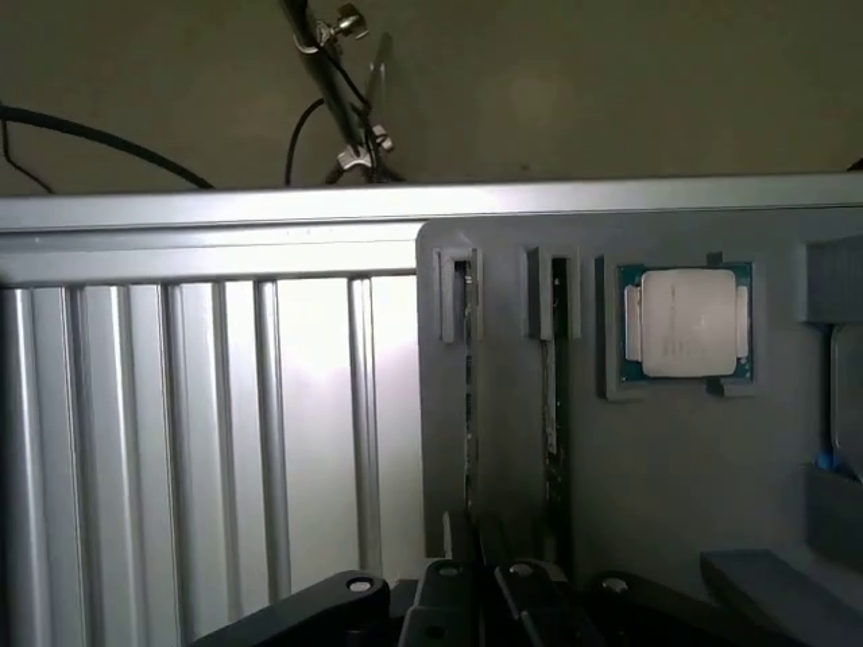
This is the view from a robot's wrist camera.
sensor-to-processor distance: 202 mm
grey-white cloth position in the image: Not found
